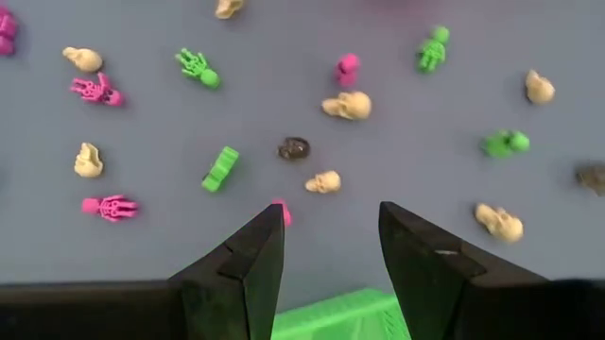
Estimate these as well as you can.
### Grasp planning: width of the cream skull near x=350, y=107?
Approx. 0.7 inches

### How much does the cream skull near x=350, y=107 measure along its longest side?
Approx. 1.4 inches

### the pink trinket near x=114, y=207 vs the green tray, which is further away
The pink trinket

